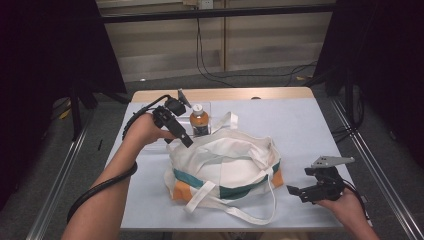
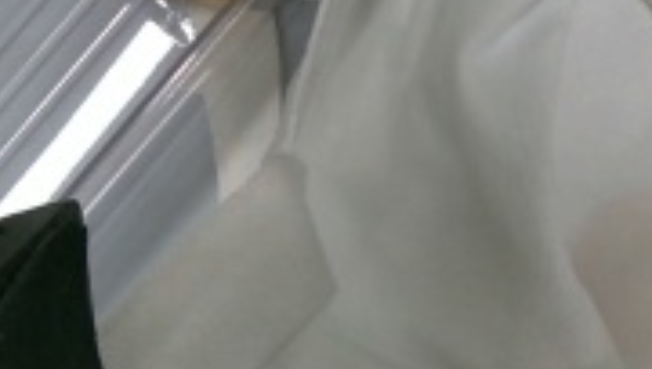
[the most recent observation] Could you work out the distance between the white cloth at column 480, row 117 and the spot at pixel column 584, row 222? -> roughly 9.0 cm
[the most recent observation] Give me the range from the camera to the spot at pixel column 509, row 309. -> roughly 17.8 cm
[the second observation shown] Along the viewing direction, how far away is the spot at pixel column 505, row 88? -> roughly 16.2 cm
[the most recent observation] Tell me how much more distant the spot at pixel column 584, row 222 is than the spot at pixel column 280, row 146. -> roughly 4.3 cm
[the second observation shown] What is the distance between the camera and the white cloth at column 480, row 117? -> roughly 16.2 cm
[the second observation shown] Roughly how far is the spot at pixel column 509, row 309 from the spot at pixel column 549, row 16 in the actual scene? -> roughly 6.6 cm
